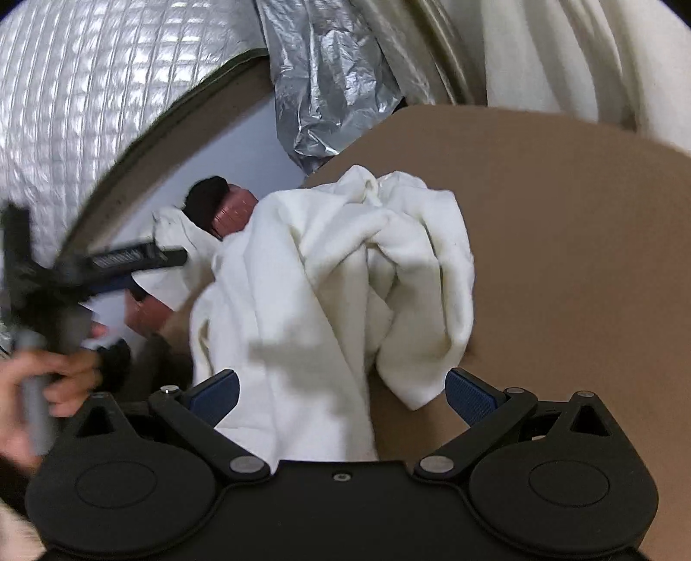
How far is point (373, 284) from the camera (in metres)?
0.289

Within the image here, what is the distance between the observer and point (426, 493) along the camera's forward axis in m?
0.049

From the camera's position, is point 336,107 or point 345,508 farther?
point 336,107

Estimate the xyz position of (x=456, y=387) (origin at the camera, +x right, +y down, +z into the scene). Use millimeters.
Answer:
(45, 34, 117)

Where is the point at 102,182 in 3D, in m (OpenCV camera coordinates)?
(-0.604, -0.298, 0.630)

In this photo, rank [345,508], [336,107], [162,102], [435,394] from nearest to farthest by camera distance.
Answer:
1. [345,508]
2. [435,394]
3. [162,102]
4. [336,107]

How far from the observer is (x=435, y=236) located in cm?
26.7

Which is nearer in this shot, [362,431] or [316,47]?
[362,431]

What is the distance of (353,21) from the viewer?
0.766 meters

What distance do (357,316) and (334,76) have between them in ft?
3.056

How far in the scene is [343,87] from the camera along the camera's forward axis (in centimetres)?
88.7

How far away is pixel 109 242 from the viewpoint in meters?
0.777

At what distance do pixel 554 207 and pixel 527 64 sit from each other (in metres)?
0.547

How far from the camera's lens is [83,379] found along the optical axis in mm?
228

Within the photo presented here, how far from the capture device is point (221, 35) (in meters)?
0.556

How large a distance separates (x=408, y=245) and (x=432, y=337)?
0.080 meters

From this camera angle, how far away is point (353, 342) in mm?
273

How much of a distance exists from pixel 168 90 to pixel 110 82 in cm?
17.0

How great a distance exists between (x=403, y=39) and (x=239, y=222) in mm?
860

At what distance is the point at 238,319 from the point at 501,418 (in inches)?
10.24

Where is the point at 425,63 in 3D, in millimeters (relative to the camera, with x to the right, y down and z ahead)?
(314, -855, 921)

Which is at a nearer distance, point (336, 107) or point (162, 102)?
point (162, 102)

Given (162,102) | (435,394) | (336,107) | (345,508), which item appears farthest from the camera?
(336,107)
